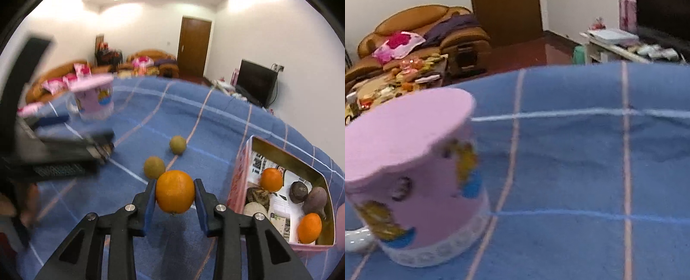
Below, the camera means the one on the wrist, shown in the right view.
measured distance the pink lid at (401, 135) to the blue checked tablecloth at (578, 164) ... 0.13 meters
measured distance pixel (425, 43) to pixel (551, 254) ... 3.25 meters
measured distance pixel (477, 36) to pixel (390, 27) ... 1.12 meters
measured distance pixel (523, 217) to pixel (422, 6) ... 3.81 meters
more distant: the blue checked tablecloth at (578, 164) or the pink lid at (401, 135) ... The blue checked tablecloth
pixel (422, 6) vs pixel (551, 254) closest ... Pixel (551, 254)
